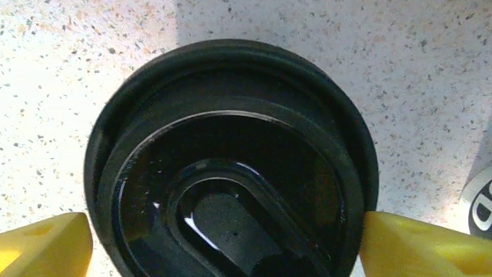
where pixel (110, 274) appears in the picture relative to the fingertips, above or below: below
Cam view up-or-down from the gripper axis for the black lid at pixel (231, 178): up
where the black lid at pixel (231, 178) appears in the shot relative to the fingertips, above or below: above
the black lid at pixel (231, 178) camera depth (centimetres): 8
